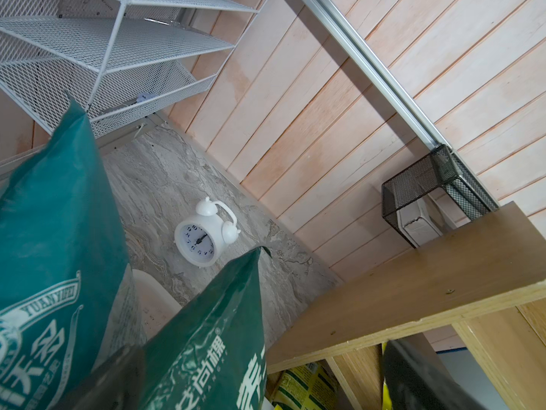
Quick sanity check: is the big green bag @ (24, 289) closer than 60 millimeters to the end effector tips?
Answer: No
